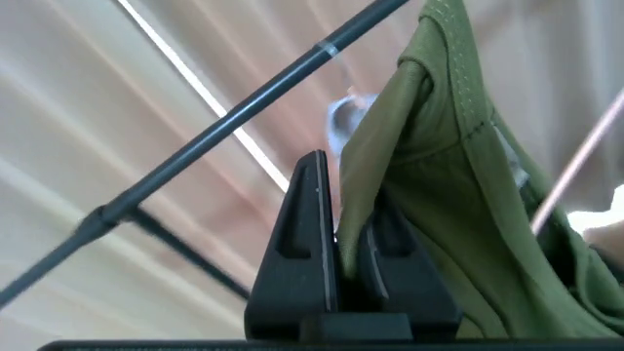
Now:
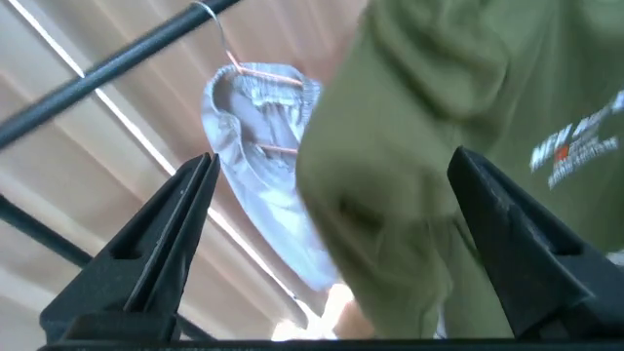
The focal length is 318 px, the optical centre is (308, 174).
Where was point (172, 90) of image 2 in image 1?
[283, 106]
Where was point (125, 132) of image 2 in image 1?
[240, 145]
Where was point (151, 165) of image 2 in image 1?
[260, 174]
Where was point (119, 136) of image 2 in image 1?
[235, 149]
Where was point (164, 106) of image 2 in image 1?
[275, 122]
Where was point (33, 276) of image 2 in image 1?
[165, 262]
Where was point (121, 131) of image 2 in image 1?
[237, 145]
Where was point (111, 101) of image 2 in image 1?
hidden
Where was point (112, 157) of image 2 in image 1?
[229, 168]
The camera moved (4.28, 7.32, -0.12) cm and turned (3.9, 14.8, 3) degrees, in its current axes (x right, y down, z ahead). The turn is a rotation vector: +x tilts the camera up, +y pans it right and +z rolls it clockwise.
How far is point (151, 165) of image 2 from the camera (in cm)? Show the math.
In image 1: (260, 174)
Lens distortion: small
Corrected for the turn = (260, 174) rotated by (-3.9, -14.8, -3) degrees = (171, 202)
Disparity in y = 202 − 165 = 37 px
Pixels from centre = 202 − 174 = 28 px
Depth = (focal length × move down − pixels from centre × move ahead) ÷ disparity = (318 × 7.32 − 28 × (-0.12)) ÷ 37 = (2327.76 − (-3.36)) ÷ 37 = 2331.12 ÷ 37 = 63.0 cm
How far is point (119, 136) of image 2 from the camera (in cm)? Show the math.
In image 1: (235, 149)
Lens distortion: small
Corrected for the turn = (235, 149) rotated by (-3.9, -14.8, -3) degrees = (140, 176)
Disparity in y = 176 − 136 = 40 px
Pixels from centre = 176 − 174 = 2 px
Depth = (focal length × move down − pixels from centre × move ahead) ÷ disparity = (318 × 7.32 − 2 × (-0.12)) ÷ 40 = (2327.76 − (-0.24)) ÷ 40 = 2328 ÷ 40 = 58.2 cm
